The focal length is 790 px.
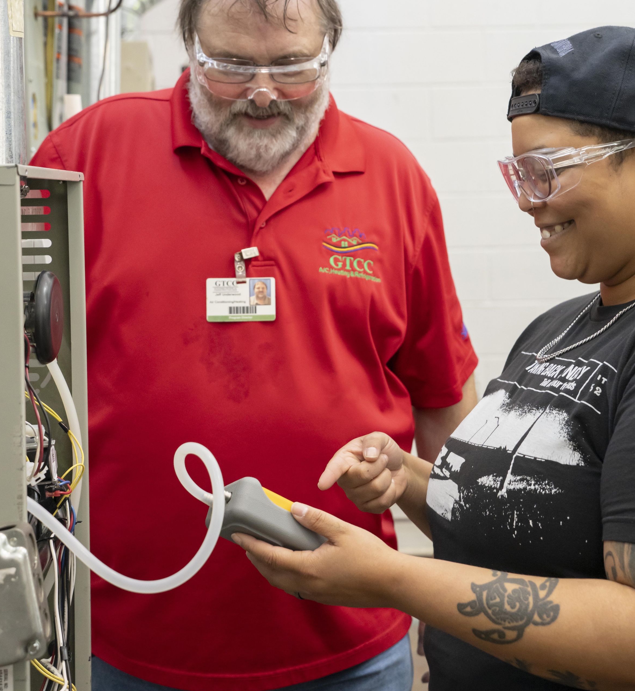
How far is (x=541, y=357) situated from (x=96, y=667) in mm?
889

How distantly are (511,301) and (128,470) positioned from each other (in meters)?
2.18

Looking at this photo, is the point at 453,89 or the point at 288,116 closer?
the point at 288,116

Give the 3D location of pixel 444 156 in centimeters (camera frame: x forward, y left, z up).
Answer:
(309, -50, 74)

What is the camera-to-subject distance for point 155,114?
1.39 meters

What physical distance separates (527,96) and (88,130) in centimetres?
77

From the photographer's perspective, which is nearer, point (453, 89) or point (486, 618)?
point (486, 618)

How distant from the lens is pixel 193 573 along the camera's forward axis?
35.5 inches

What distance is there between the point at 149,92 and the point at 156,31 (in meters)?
1.80

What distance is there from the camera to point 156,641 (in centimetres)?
129

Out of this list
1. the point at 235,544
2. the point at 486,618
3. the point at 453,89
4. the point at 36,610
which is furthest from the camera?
the point at 453,89

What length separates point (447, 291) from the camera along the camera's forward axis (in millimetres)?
1495

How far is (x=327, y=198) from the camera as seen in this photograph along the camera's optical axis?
1391mm

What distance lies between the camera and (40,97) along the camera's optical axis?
1.84 metres

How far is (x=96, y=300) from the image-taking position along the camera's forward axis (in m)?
1.30

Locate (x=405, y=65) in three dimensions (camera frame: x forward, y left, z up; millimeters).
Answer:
(3053, -340, 1080)

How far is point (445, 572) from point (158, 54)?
2.72 m

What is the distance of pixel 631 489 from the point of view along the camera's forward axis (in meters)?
0.77

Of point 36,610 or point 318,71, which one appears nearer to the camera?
point 36,610

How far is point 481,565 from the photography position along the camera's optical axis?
0.98 meters

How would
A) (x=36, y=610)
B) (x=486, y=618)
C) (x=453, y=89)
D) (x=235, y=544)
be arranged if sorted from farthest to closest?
(x=453, y=89) > (x=235, y=544) > (x=486, y=618) > (x=36, y=610)

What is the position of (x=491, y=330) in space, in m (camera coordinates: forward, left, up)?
(3.17, -0.69, 0.06)

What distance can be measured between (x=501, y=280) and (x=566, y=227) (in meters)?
2.18
